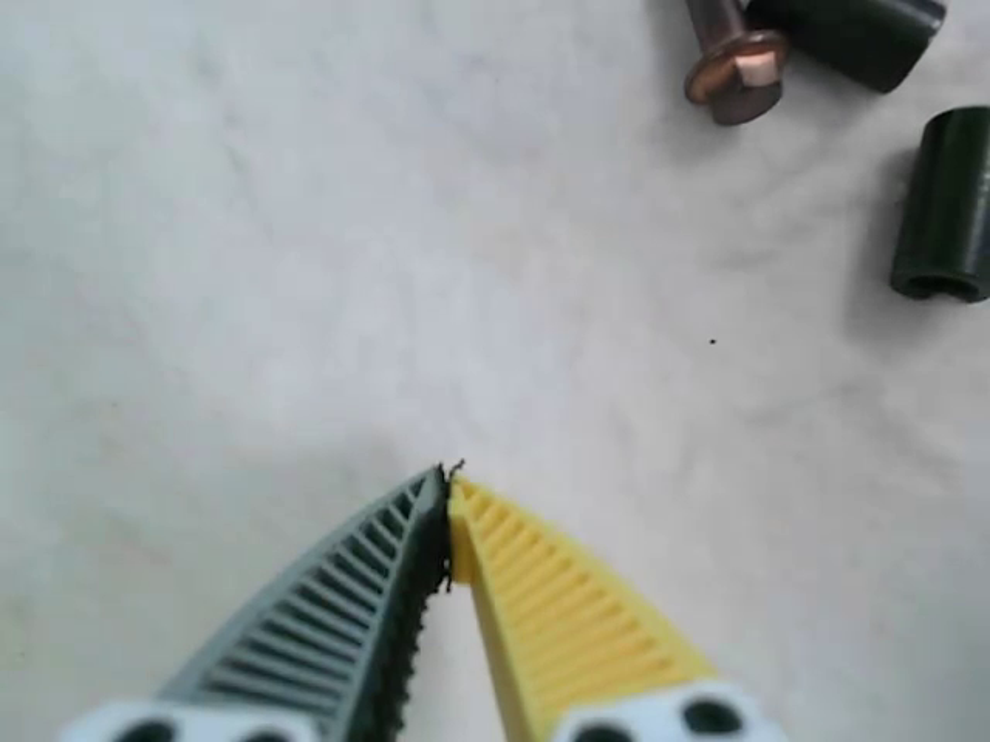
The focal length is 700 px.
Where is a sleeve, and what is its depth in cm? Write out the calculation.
Location: (944, 201)
Edges: (939, 115), (939, 294)
Span in pixels = 294 - 115 = 179 px
Physical span ≈ 3.5 cm
Depth = focal length * physical span / span in pixels = 700 * 3.5 / 179 = 13.7 cm
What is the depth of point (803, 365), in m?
0.141
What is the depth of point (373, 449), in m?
0.141
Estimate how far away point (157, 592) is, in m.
0.139
